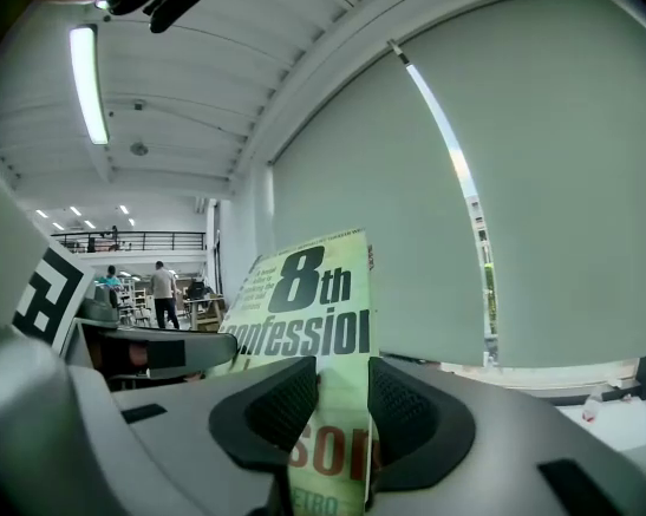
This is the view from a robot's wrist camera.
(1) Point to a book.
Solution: (307, 324)
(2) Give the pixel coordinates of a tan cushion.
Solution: no tan cushion visible
